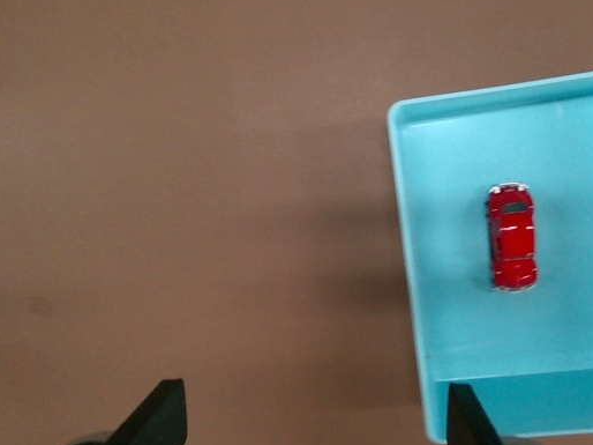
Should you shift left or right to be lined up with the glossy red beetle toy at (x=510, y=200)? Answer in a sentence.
The lateral correction needed for the glossy red beetle toy at (x=510, y=200) is to the right.
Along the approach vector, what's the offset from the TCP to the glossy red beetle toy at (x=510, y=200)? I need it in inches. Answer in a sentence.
The gripper's remaining advance to be level with the glossy red beetle toy at (x=510, y=200) is 11.6 in.
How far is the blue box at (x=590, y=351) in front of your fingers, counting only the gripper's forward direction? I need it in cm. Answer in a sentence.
The fingertips would come level with the blue box at (x=590, y=351) after a forward move of 31.8 cm.
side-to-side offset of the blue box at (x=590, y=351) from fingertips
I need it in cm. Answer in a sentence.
The lateral offset of the blue box at (x=590, y=351) from the gripper fingertips is 28.2 cm to the right.
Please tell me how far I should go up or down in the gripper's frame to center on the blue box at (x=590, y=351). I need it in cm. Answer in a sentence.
The up/down offset of the blue box at (x=590, y=351) from the tool axis, in the gripper's own frame, is 11.2 cm down.
